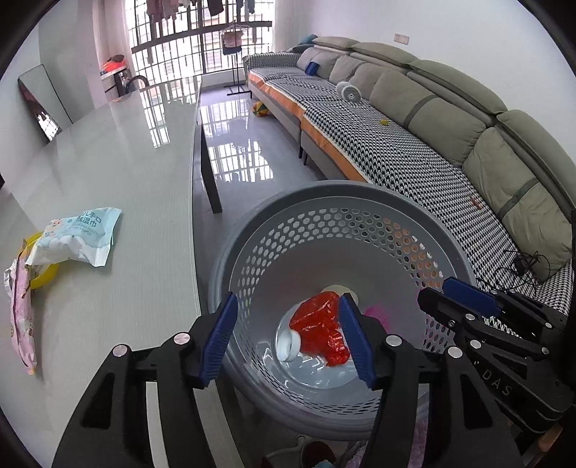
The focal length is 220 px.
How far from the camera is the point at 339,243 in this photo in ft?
0.991

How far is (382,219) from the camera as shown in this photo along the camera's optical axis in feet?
0.849

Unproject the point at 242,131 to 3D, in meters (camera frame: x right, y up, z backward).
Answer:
(-0.408, 0.963, -1.747)

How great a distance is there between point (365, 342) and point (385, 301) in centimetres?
25.3

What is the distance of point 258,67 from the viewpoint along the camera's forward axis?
188.3 centimetres

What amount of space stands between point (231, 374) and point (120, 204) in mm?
204

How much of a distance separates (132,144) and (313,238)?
331 millimetres

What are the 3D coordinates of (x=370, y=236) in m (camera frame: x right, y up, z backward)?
(0.110, 0.006, -0.281)

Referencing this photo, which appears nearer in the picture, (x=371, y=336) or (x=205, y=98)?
(x=371, y=336)

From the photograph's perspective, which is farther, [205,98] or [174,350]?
[205,98]

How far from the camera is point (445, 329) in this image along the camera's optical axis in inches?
7.02

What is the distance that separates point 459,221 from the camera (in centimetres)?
57.9

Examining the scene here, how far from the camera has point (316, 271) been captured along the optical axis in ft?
1.088

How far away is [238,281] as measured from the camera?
20.9 centimetres

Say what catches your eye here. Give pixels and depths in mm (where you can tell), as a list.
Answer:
- grey table (126, 180): 213 mm
- pink wrapper (22, 324)
- small clear cup (288, 346)
- light blue wet-wipe pack (76, 238)
- long sofa (432, 126): 847 mm
- red plastic bag (320, 331)

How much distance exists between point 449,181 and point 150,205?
3.250 ft

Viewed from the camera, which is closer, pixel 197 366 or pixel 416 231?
pixel 197 366

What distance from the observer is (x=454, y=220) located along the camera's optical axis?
578 millimetres
